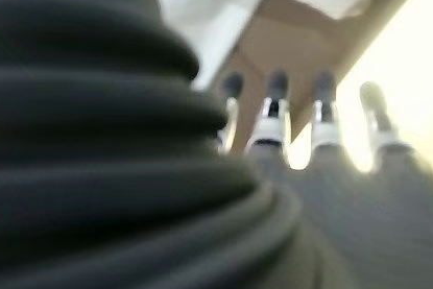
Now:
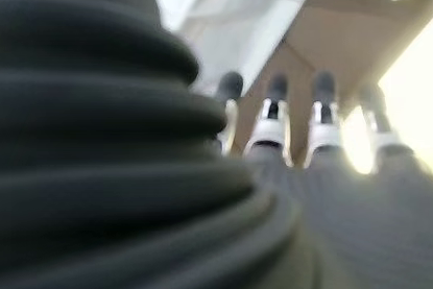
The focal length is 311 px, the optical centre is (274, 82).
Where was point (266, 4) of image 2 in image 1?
[215, 12]
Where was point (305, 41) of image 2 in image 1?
[257, 51]
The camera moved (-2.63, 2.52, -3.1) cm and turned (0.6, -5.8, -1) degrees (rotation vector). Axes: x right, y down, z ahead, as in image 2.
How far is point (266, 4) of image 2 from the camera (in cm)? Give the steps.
Same point in image 1: (215, 12)
Lens distortion: small
Without the rotation = (215, 12) rotated by (-0.6, 5.8, 1) degrees = (248, 16)
Disparity in x = 248 - 266 = -18 px
Pixels from centre = 248 - 274 = -26 px
Depth = (focal length · move right - pixels from centre · move ahead) / disparity = (311 · (-2.63) - (-26) · (-3.1)) / (-18) = (-817.93 - 80.6) / (-18) = -898.53 / (-18) = 49.9 cm
